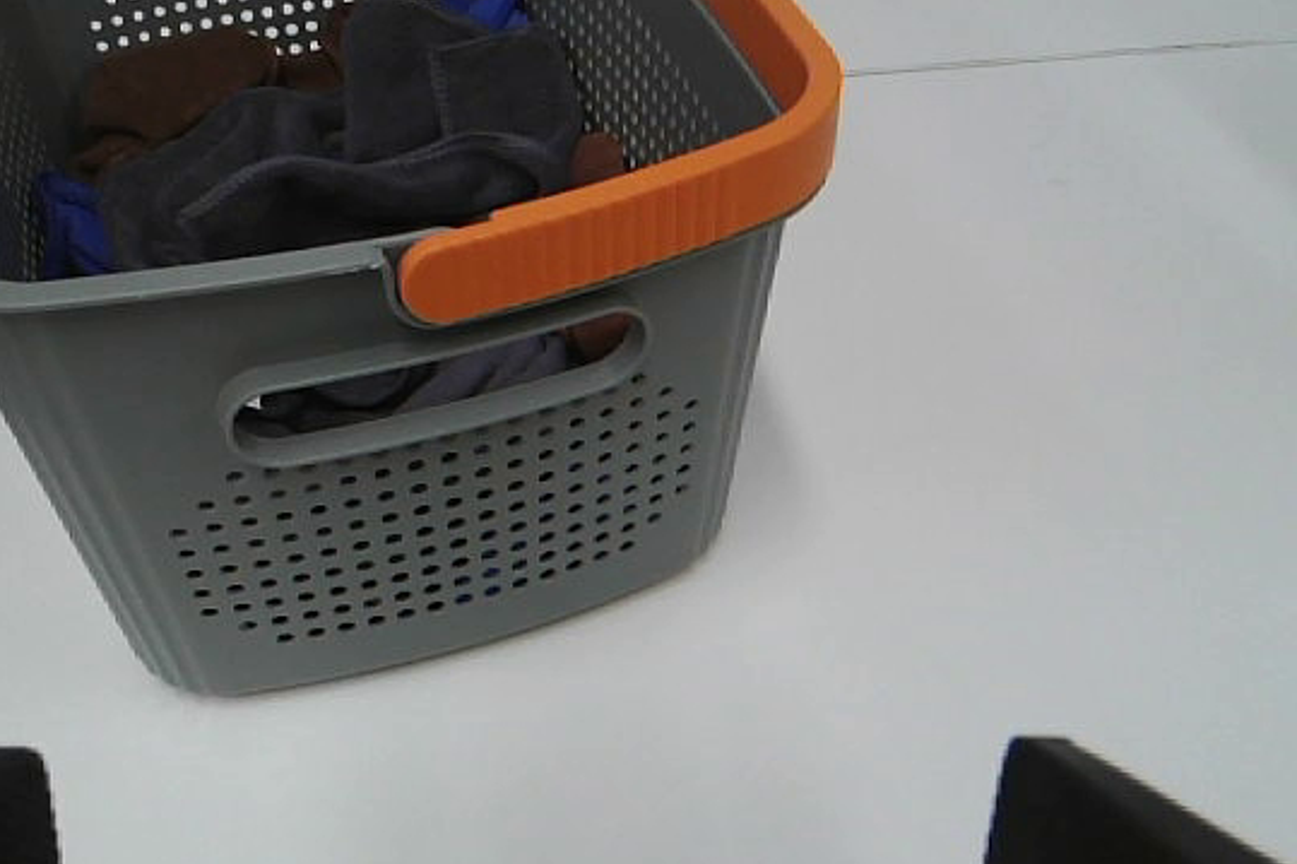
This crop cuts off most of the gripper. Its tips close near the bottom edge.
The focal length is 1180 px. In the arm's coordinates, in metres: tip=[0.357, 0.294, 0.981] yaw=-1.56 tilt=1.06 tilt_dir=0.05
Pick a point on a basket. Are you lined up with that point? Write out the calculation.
Basket: at (455, 521)
Where the gripper would land if lowered straight down: below the image
Error right in the image ≈ -0.029 m
Error up in the image ≈ 0.186 m
Image right, in the arm's axes = (cos(yaw), sin(yaw)) = (cos(-1.56), sin(-1.56)) = (0.011, -1.000)
Image up, in the arm's axes = (-sin(yaw), cos(yaw)) = (1.000, 0.011)
Move = error right × image right + error up × image up = -0.029 × (0.011, -1.000) + 0.186 × (1.000, 0.011) = (0.186, 0.031) m
Target = tip + move = (0.357, 0.294) + (0.186, 0.031) = (0.543, 0.325) m
Length of the move = √(0.186² + 0.031²) = 0.189 m
Lined up (within 0.02 m)? 0.189 ≥ 0.02, so no
